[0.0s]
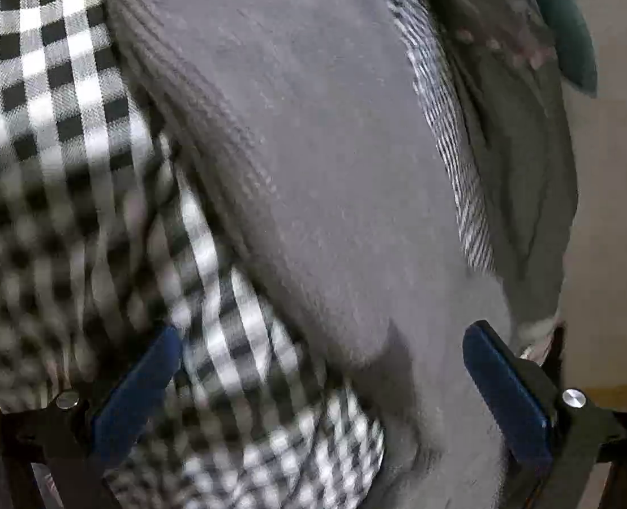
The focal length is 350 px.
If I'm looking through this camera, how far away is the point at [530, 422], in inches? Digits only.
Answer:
3
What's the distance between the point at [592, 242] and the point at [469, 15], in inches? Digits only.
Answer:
44
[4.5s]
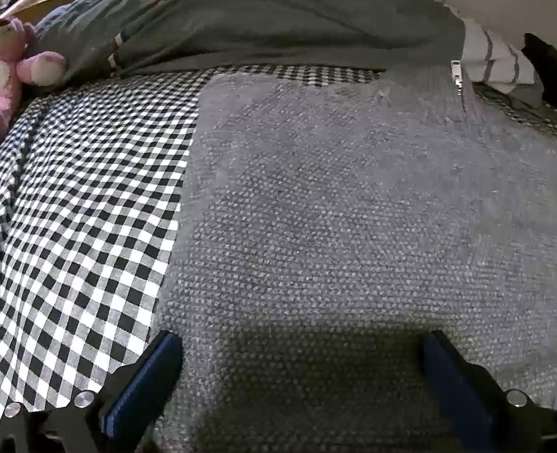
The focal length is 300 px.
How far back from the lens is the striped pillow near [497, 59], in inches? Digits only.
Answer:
14
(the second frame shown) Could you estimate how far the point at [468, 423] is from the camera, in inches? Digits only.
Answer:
2
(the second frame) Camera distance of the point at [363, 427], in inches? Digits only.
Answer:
3
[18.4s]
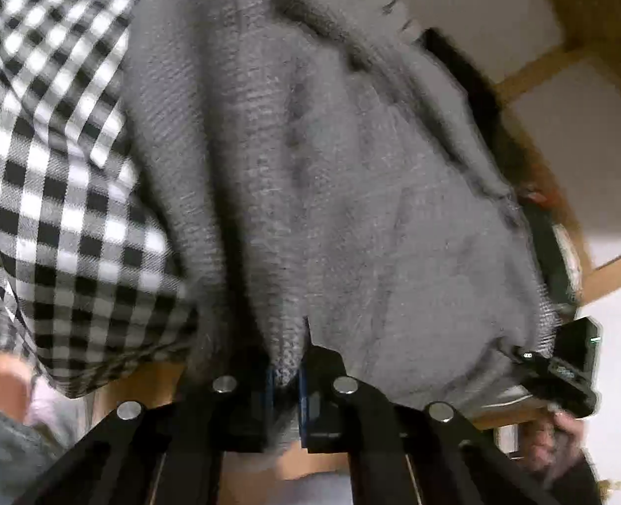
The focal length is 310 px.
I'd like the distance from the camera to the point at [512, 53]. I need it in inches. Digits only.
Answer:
45
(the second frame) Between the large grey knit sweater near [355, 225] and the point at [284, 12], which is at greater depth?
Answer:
point at [284, 12]
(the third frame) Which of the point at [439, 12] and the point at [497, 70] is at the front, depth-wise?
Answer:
point at [439, 12]
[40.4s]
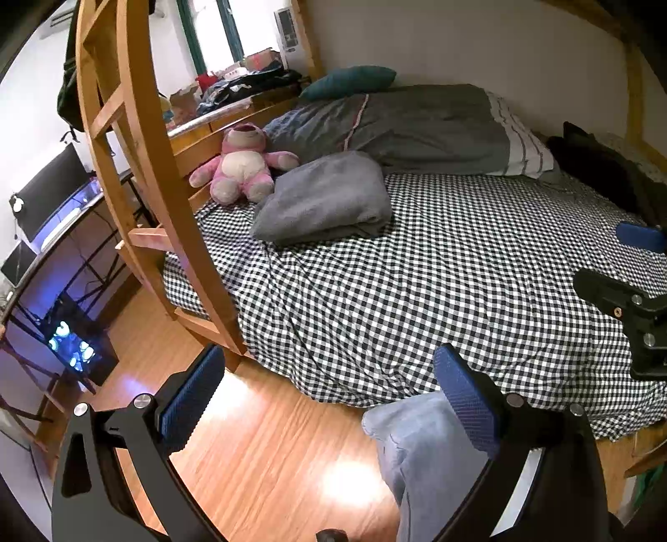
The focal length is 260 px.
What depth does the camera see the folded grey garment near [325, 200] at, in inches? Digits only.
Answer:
18
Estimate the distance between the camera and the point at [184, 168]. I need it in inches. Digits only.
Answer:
25
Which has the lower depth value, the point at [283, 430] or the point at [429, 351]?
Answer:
point at [429, 351]
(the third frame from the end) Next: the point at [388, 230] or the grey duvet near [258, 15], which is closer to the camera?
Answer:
point at [388, 230]
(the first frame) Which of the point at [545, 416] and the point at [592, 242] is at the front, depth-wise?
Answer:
point at [545, 416]
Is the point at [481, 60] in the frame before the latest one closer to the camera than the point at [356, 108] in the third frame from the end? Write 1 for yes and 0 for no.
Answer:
0
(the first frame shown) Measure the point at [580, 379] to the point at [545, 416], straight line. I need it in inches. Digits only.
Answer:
71
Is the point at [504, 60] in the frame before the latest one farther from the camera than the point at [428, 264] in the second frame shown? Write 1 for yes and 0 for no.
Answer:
1
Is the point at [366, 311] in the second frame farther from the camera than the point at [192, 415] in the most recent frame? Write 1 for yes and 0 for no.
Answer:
1
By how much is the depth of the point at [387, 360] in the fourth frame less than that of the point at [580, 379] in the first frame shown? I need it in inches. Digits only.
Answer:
35
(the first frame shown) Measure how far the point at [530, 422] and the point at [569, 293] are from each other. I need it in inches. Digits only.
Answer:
58
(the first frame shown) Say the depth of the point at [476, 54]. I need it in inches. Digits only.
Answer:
14
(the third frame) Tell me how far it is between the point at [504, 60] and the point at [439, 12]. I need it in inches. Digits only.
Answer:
20
